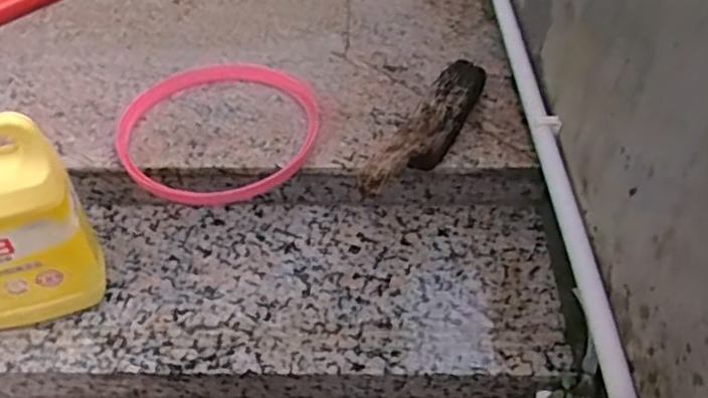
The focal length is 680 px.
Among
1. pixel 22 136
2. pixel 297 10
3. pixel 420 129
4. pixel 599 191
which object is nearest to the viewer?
pixel 22 136

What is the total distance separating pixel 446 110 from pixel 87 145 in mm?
459

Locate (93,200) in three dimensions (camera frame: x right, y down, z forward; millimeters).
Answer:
(-339, 2, 886)

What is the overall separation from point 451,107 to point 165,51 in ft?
1.451

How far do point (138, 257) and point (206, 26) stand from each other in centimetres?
38.9

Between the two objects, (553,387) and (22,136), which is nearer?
(22,136)

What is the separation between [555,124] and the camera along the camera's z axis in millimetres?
810

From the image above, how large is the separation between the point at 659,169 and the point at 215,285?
498 mm

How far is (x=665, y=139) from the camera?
0.566 meters

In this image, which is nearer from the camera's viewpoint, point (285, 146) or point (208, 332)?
point (208, 332)

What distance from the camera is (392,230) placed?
0.851 meters

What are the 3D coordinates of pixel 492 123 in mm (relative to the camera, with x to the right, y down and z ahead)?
(175, -96, 865)

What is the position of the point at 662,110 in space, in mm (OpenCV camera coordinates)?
(257, -74, 568)

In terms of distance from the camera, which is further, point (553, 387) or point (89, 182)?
point (89, 182)

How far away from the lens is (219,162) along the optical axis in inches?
33.20

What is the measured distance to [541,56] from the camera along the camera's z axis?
2.768 feet

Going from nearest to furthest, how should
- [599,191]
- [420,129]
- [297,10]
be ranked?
[599,191]
[420,129]
[297,10]

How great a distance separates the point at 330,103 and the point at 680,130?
46.9 centimetres

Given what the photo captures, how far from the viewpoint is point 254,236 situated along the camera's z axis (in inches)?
33.45

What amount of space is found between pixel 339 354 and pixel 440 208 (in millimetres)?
237

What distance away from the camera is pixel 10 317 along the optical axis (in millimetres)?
753

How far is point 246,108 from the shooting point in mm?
902

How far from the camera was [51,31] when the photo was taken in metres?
1.038
